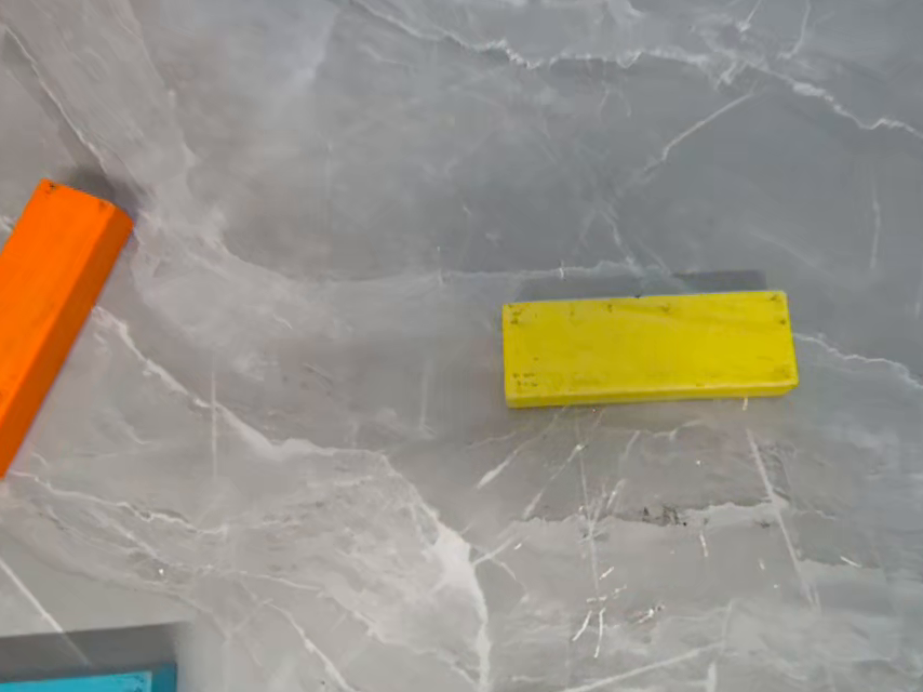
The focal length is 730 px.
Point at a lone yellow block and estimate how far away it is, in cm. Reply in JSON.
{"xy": [650, 344], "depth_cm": 22.6}
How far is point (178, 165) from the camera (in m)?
0.263
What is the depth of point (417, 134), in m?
0.264
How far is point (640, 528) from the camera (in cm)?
22.5
